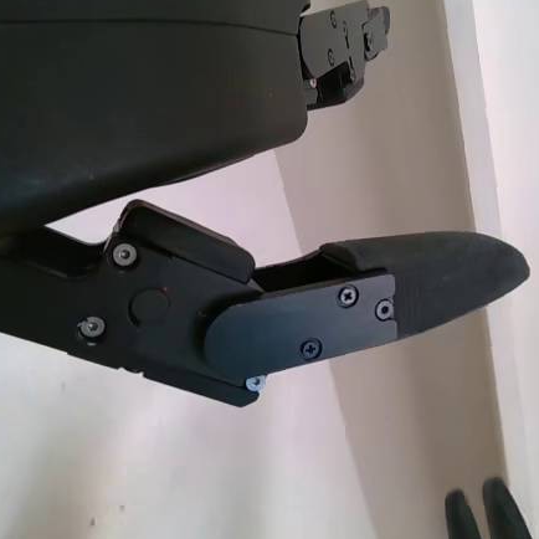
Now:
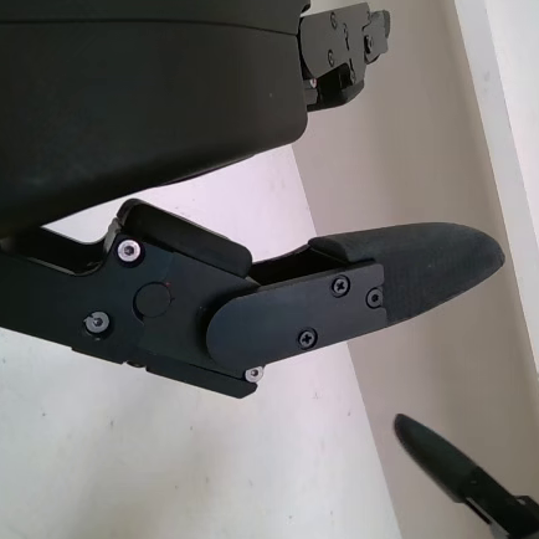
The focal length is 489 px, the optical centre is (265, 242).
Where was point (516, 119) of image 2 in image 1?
[490, 80]
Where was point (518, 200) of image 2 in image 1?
[483, 165]
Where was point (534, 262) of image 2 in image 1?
[493, 227]
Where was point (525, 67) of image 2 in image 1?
[505, 24]
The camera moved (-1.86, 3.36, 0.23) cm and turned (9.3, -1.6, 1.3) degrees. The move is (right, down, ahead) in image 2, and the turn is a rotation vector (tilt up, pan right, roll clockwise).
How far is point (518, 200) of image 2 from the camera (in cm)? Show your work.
Same point in image 1: (483, 165)
Lens distortion: small
With the camera's turn undone = (483, 165) rotated by (-9.3, 1.6, -1.3) degrees = (496, 239)
Disparity in y = 239 − 200 = 39 px
Pixels from centre = 239 − 242 = -3 px
Depth = (focal length × move down − pixels from centre × move ahead) / disparity = (489 × 3.36 − (-3) × 0.23) / 39 = (1643.04 − (-0.69)) / 39 = 1643.73 / 39 = 42.1 cm
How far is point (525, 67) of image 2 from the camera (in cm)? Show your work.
Same point in image 1: (505, 24)
Lens distortion: small
With the camera's turn undone = (505, 24) rotated by (-9.3, 1.6, -1.3) degrees = (504, 106)
Disparity in y = 106 − 67 = 39 px
Pixels from centre = 106 − 242 = -136 px
Depth = (focal length × move down − pixels from centre × move ahead) / disparity = (489 × 3.36 − (-136) × 0.23) / 39 = (1643.04 − (-31.28)) / 39 = 1674.32 / 39 = 42.9 cm
